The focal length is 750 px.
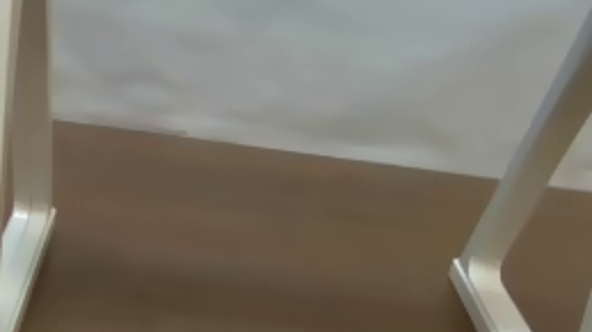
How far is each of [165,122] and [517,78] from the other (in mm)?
289

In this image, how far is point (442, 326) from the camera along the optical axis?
17.77 inches

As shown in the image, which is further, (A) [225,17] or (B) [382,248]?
(A) [225,17]

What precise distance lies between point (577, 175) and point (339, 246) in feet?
0.920

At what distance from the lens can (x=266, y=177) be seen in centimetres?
58.7

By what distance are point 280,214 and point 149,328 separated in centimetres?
16.8

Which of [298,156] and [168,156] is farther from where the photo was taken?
[298,156]

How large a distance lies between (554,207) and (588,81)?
0.917 feet

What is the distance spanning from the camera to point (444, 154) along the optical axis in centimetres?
66.3

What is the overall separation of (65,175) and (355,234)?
0.693 feet

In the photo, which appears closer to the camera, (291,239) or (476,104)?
(291,239)

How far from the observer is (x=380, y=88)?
63.5 cm

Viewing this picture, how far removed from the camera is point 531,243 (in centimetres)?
57.4

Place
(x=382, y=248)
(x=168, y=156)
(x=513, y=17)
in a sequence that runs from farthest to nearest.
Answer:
(x=513, y=17), (x=168, y=156), (x=382, y=248)

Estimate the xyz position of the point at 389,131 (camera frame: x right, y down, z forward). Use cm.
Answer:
(7.6, -2.7, 65.1)

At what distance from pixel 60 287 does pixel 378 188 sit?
285 millimetres

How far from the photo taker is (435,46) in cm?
62.8

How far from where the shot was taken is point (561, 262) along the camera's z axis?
556 millimetres

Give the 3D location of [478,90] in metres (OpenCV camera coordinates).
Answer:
(0.146, -0.060, 0.646)

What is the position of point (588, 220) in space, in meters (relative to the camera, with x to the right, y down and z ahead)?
(0.231, 0.046, 0.633)

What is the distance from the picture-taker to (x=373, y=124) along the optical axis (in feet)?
2.121

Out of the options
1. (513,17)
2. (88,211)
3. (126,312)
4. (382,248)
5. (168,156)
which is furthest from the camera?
(513,17)

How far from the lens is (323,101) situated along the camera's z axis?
0.634 meters
